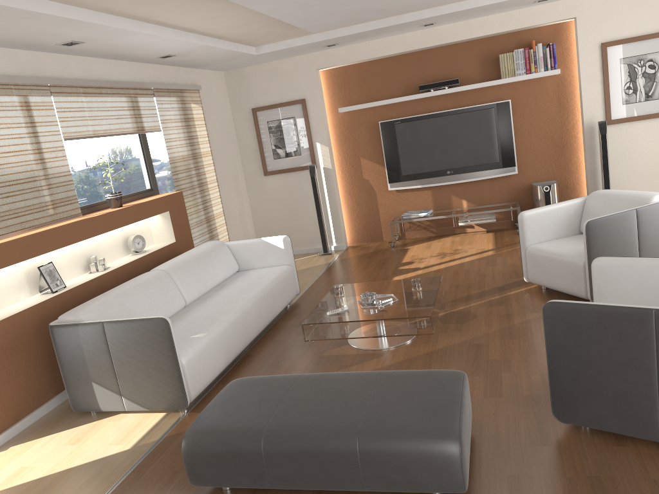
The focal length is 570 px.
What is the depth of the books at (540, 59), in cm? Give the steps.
Edge pixels: (539, 43), (541, 72)
Physical size ≈ 33.7 cm
Size in the image = √((541 - 539)² + (72 - 43)²) = 29 px
Distance from the camera = focal length · physical size / size in the image = 570 · 33.7 / 29 = 662.4 cm
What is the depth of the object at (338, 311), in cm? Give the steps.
Edge pixels: (326, 314), (348, 307)
Physical size ≈ 16.2 cm
Size in the image = √((348 - 326)² + (314 - 307)²) = 23 px
Distance from the camera = focal length · physical size / size in the image = 570 · 16.2 / 23 = 401.5 cm
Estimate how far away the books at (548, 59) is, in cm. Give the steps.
Edge pixels: (547, 47), (549, 70)
Physical size ≈ 26.2 cm
Size in the image = √((549 - 547)² + (70 - 47)²) = 23 px
Distance from the camera = focal length · physical size / size in the image = 570 · 26.2 / 23 = 649.3 cm
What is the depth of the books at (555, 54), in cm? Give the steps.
Edge pixels: (553, 43), (556, 68)
Physical size ≈ 29.7 cm
Size in the image = √((556 - 553)² + (68 - 43)²) = 25 px
Distance from the camera = focal length · physical size / size in the image = 570 · 29.7 / 25 = 677.2 cm
